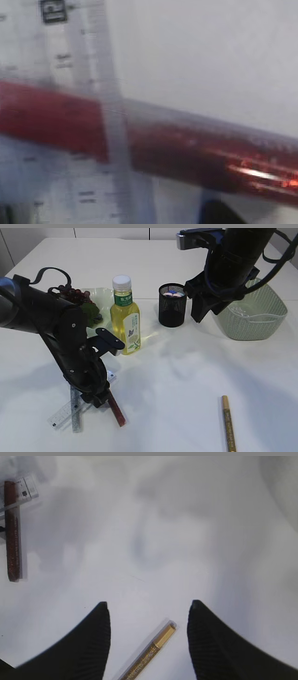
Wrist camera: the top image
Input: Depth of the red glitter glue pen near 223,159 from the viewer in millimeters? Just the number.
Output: 108
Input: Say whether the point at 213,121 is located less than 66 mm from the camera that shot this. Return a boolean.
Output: False
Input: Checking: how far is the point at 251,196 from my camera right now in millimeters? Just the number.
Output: 112
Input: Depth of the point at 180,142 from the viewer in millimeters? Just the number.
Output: 106
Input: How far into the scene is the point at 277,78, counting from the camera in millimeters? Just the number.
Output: 110
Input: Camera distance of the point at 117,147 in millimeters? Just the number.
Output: 104
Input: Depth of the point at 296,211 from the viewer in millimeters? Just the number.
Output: 120
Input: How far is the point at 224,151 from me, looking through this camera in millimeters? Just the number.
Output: 107
